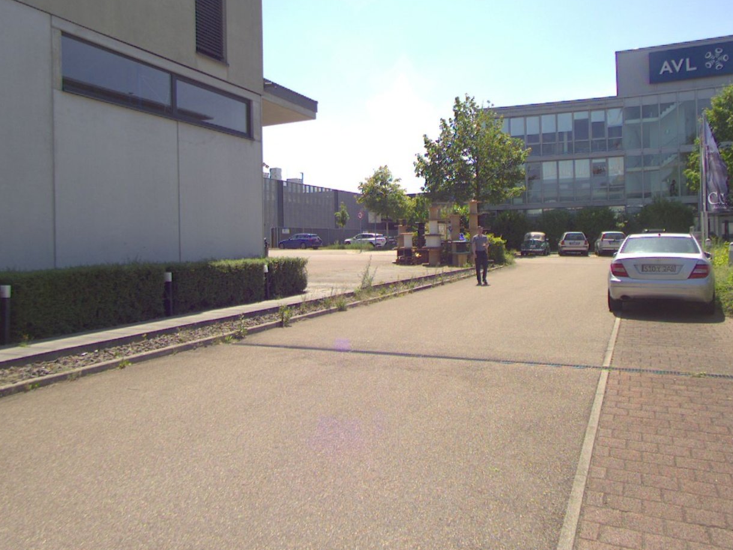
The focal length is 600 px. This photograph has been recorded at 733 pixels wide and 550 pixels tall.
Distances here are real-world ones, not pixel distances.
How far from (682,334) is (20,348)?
8671 mm

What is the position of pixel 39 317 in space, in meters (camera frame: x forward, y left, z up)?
(7.86, 4.37, -0.55)

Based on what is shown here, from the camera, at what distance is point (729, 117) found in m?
35.9

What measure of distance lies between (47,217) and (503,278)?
1454cm

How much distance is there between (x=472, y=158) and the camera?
129 feet

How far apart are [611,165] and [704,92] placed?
7710 mm

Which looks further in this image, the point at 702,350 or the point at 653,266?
the point at 653,266

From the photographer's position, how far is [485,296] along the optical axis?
1437cm

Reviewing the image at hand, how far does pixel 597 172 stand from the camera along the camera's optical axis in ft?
170

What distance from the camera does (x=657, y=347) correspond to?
302 inches

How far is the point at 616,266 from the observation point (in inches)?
436

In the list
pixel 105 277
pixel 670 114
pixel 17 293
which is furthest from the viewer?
pixel 670 114

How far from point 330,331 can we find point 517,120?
42.1 m

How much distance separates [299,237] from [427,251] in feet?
91.3

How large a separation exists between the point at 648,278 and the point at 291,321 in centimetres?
629

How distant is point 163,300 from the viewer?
10.5 m

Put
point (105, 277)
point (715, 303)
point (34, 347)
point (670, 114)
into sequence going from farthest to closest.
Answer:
point (670, 114), point (715, 303), point (105, 277), point (34, 347)

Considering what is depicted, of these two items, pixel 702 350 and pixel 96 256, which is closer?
pixel 702 350

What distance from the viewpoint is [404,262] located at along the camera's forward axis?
93.3 feet

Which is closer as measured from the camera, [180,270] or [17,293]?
[17,293]

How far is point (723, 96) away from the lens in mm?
36150

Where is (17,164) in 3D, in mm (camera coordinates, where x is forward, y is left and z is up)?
(8733, 5276, 1606)

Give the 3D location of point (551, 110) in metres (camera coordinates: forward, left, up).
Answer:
(46.72, -14.51, 12.44)
